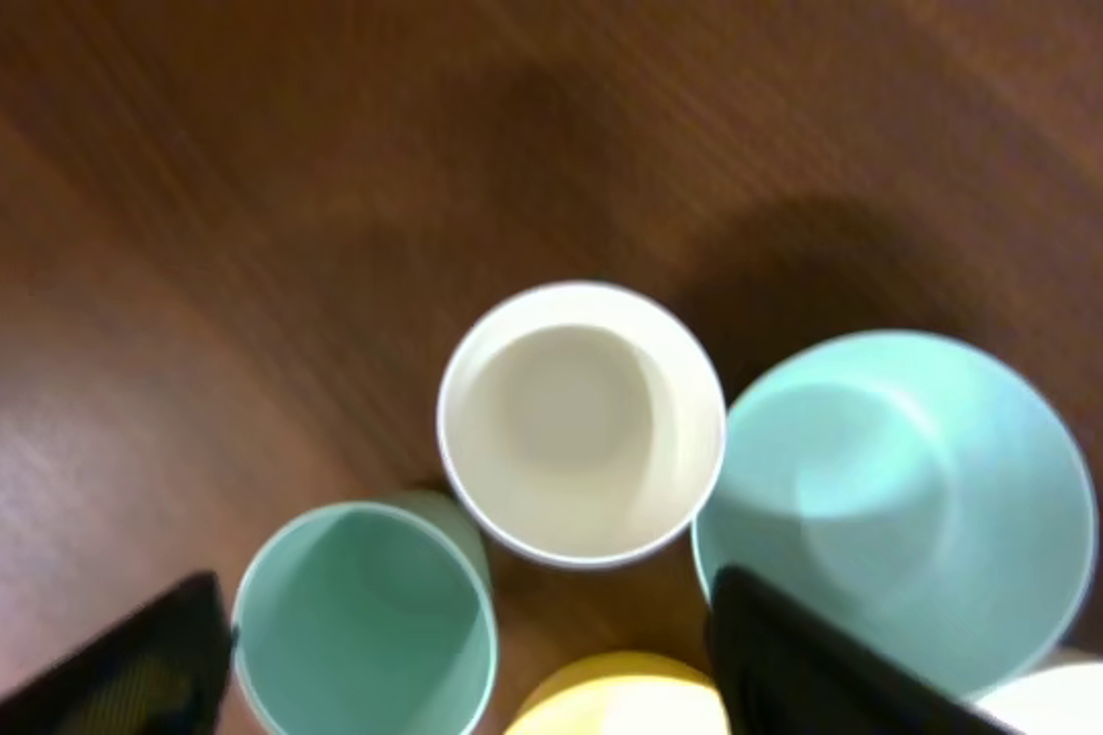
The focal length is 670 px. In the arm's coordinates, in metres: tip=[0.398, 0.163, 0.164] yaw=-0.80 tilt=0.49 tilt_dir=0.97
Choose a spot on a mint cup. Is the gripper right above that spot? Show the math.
Mint cup: pixel (903, 503)
Where the gripper would land: (516, 464)
Error right in the image ≈ 0.147 m
Error up in the image ≈ -0.012 m
Image right, in the arm's axes = (cos(yaw), sin(yaw)) = (cos(-0.80), sin(-0.80)) = (0.697, -0.717)
Image up, in the arm's axes = (-sin(yaw), cos(yaw)) = (0.717, 0.697)
Move = error right * image right + error up * image up = 0.147 * (0.697, -0.717) + (-0.012) * (0.717, 0.697) = (0.094, -0.114) m
Goal = tip + move = (0.398, 0.163) + (0.094, -0.114) = (0.492, 0.049) m
Distance to move = sqrt(0.094^2 + (-0.114)^2) = 0.148 m
Lined up (within 0.02 m)? 0.148 >= 0.02, so no
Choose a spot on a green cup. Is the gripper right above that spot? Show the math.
Green cup: pixel (362, 609)
Where the gripper would land: (516, 464)
Error right in the image ≈ -0.059 m
Error up in the image ≈ -0.056 m
Image right, in the arm's axes = (cos(yaw), sin(yaw)) = (cos(-0.80), sin(-0.80)) = (0.697, -0.717)
Image up, in the arm's axes = (-sin(yaw), cos(yaw)) = (0.717, 0.697)
Move = error right * image right + error up * image up = -0.059 * (0.697, -0.717) + (-0.056) * (0.717, 0.697) = (-0.081, 0.003) m
Goal = tip + move = (0.398, 0.163) + (-0.081, 0.003) = (0.317, 0.166) m
Distance to move = sqrt((-0.081)^2 + 0.003^2) = 0.081 m
Lined up (within 0.02 m)? 0.081 >= 0.02, so no
